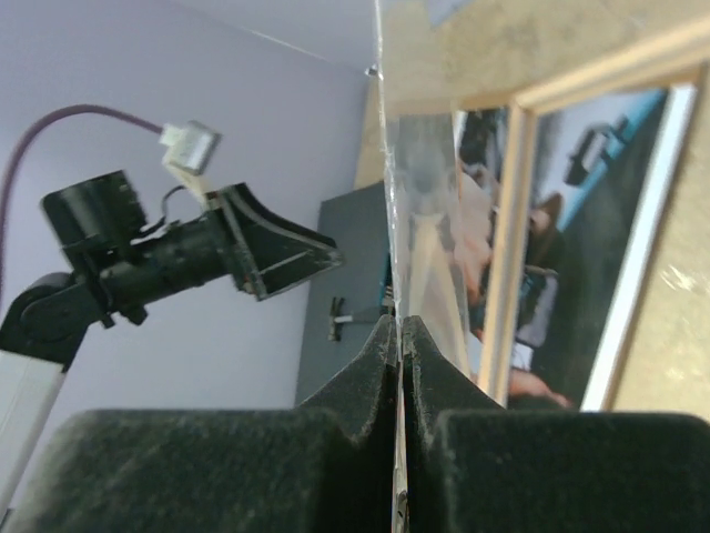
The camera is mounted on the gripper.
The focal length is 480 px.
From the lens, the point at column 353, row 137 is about 0.93 m away.
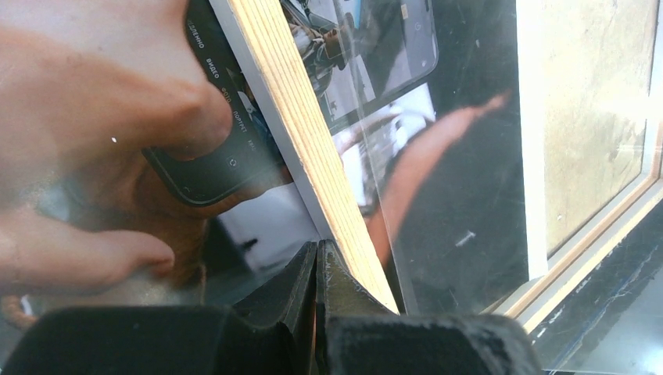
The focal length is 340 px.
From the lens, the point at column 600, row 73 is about 0.24 m away.
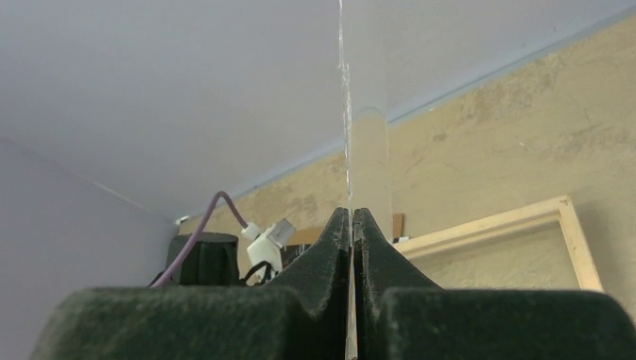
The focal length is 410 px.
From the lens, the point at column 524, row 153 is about 0.54 m away.
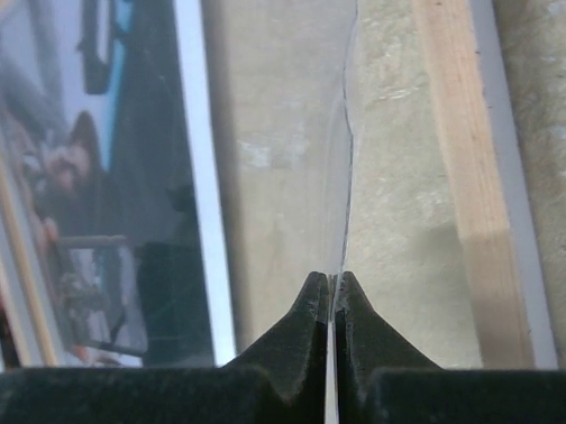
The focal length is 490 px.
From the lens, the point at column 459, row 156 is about 0.14 m away.
